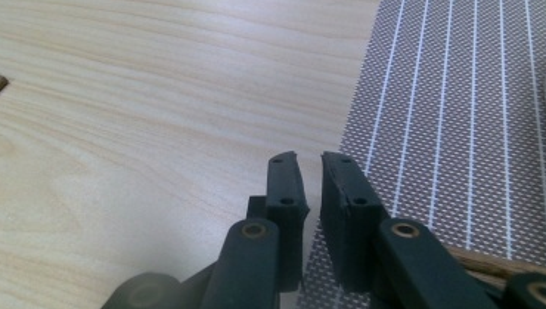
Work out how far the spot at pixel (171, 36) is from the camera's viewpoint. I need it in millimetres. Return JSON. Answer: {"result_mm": 178}
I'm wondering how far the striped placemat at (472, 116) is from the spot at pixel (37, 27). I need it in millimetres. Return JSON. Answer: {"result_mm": 238}
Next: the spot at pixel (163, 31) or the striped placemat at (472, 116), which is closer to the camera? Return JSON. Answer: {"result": "striped placemat at (472, 116)"}
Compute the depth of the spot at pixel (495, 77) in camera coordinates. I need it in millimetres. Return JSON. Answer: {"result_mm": 144}
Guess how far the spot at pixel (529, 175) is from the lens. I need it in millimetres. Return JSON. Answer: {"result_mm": 117}
